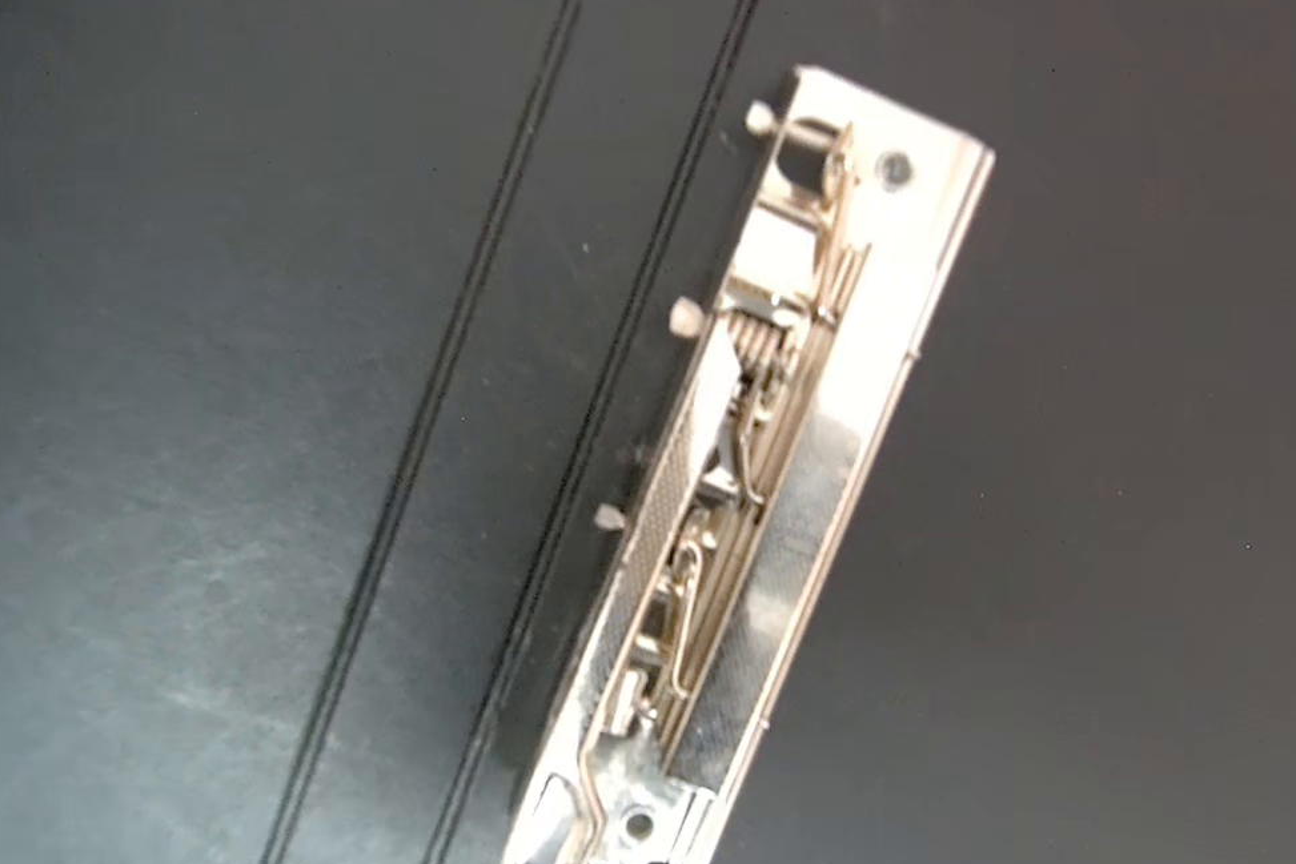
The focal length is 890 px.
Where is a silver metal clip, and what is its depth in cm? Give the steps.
Pixel: (810, 320)
Edge pixels: (649, 470), (836, 544)
Size in the image = sqrt((836 - 649)^2 + (544 - 470)^2) = 201 px
Real size: about 2.6 cm
Distance from the camera = focal length * real size / size in the image = 890 * 2.6 / 201 = 11.5 cm
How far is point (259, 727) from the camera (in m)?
0.12
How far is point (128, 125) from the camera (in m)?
0.10
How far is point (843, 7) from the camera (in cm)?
11.0
